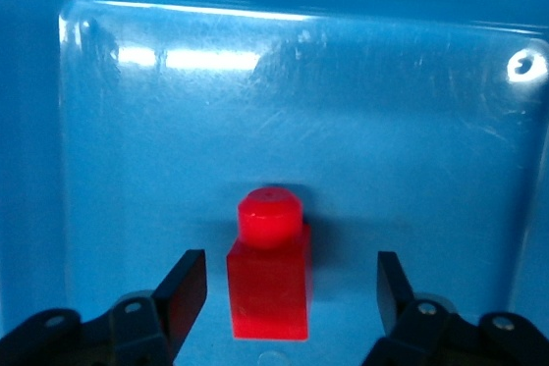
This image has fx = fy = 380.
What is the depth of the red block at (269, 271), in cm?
15.2
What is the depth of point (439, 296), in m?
0.179
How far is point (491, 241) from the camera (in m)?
0.172
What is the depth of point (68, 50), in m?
0.166
